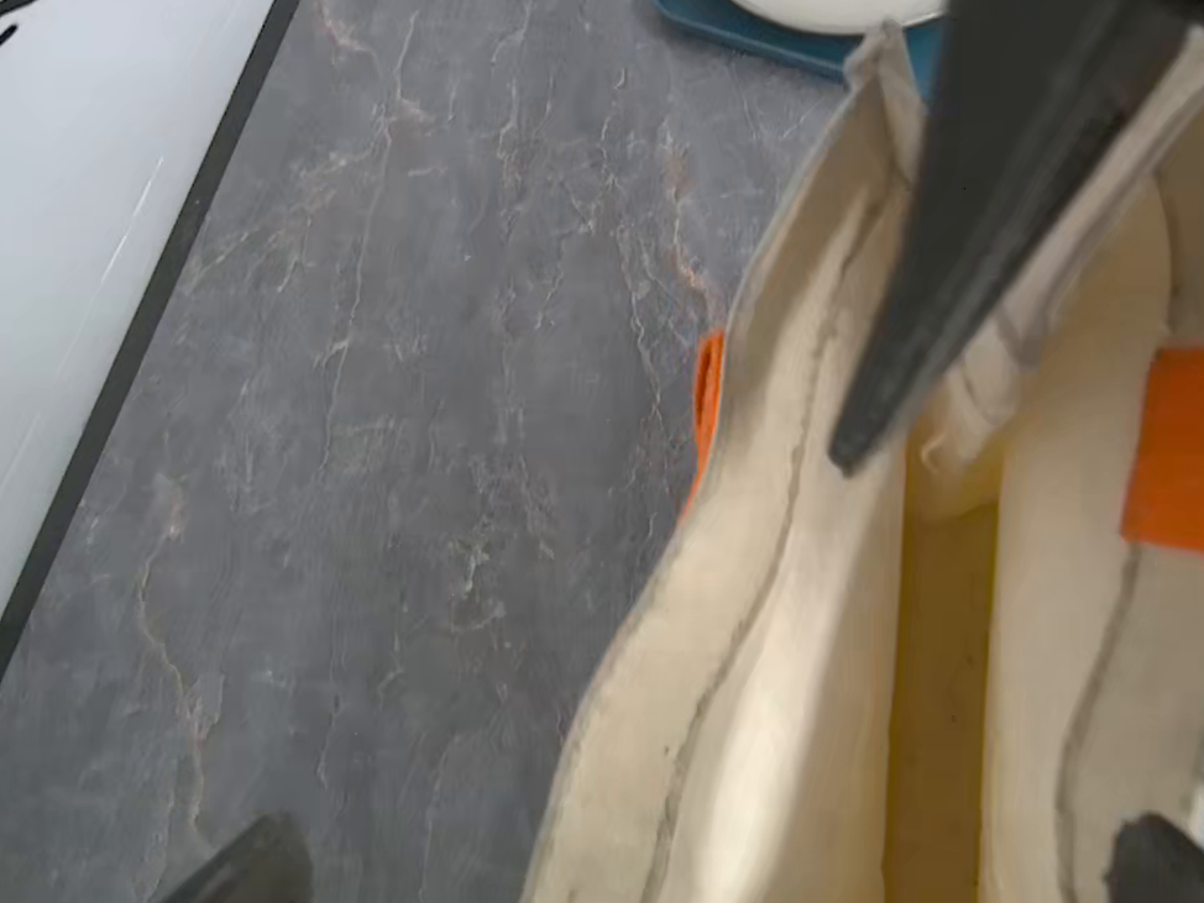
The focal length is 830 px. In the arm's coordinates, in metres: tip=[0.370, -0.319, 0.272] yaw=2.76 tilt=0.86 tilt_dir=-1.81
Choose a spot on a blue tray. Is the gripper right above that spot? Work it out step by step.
Blue tray: at (695, 6)
Where the gripper would land: (822, 755)
Offset right in the picture ~ -0.051 m
Offset up in the picture ~ 0.362 m
Picture right, in the arm's axes = (cos(yaw), sin(yaw)) = (cos(2.76), sin(2.76)) = (-0.928, 0.372)
Picture up, in the arm's axes = (-sin(yaw), cos(yaw)) = (-0.372, -0.928)
Move = offset right * picture right + offset up * picture up = -0.051 * (-0.928, 0.372) + 0.362 * (-0.372, -0.928) = (-0.087, -0.355) m
Target = tip + move = (0.370, -0.319) + (-0.087, -0.355) = (0.283, -0.674) m
Distance to move = sqrt((-0.087)**2 + (-0.355)**2) = 0.366 m
Lined up (within 0.02 m)? 0.366 >= 0.02, so no
